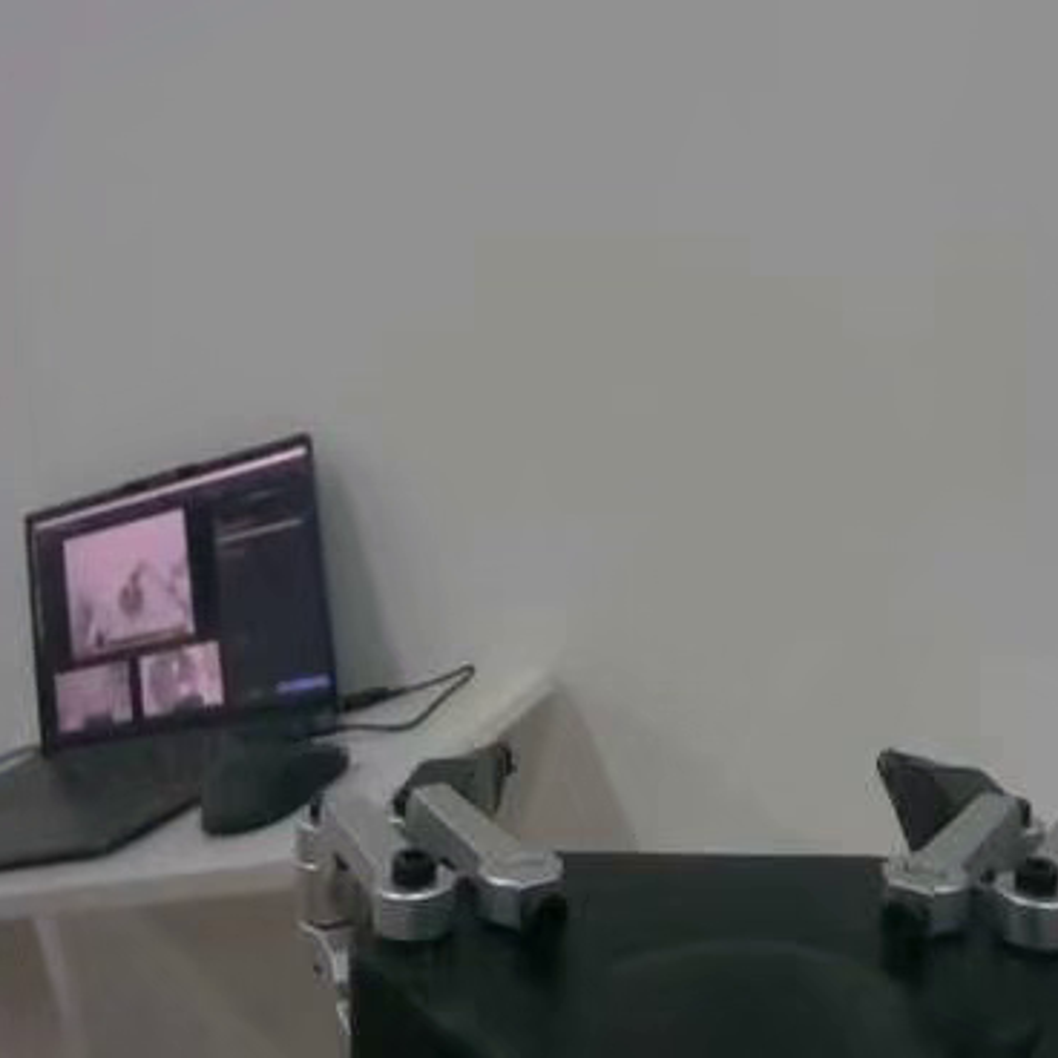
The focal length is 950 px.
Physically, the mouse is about 4 inches in length.
